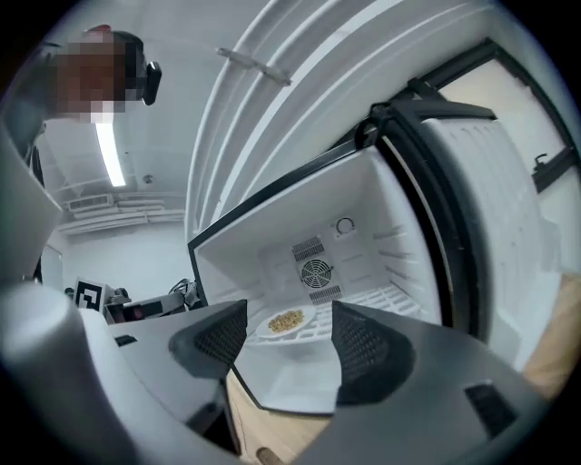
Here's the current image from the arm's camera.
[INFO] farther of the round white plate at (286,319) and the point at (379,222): The round white plate at (286,319)
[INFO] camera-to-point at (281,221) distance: 27.8 centimetres
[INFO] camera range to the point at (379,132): 12.4 centimetres
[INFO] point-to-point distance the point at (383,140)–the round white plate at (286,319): 38.1 centimetres
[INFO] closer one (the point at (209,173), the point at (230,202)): The point at (209,173)
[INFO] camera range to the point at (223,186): 118.9 centimetres
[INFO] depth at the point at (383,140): 12.6 centimetres
